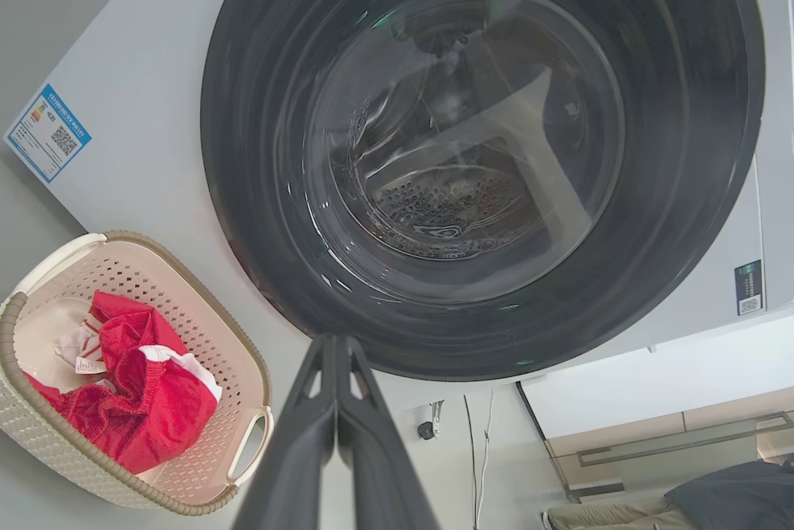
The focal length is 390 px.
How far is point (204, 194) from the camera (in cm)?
42.3
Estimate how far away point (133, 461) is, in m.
0.385
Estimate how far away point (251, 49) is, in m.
0.318
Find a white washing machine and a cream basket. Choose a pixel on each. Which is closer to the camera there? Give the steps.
White washing machine: pixel (504, 174), depth ~ 38.9 cm
Cream basket: pixel (118, 262), depth ~ 42.9 cm
Depths: 38.9 < 42.9
Answer: white washing machine
